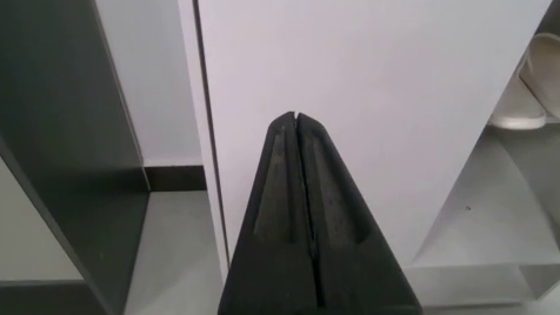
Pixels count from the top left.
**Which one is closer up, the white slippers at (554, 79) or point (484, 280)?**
white slippers at (554, 79)

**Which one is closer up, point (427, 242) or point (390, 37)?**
point (390, 37)

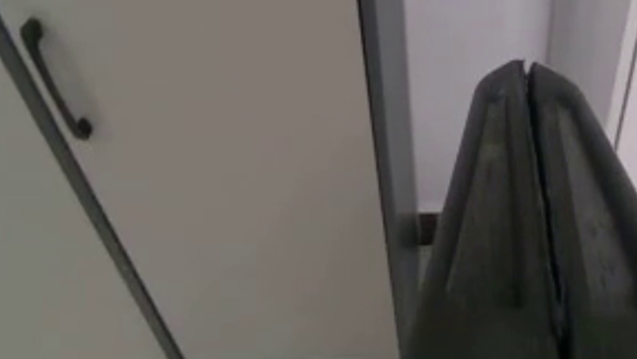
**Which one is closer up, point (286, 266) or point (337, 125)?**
point (337, 125)

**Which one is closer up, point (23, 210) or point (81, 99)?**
point (81, 99)

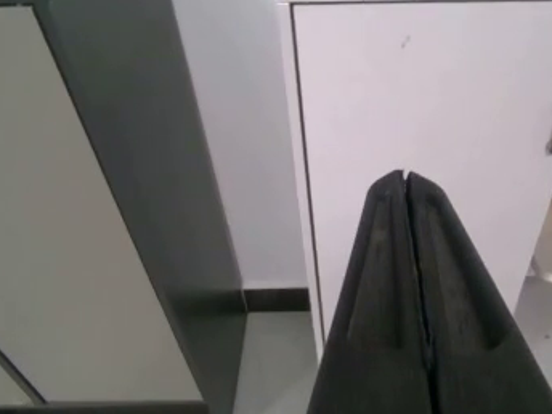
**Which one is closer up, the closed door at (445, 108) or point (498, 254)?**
closed door at (445, 108)

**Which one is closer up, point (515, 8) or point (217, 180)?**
point (515, 8)

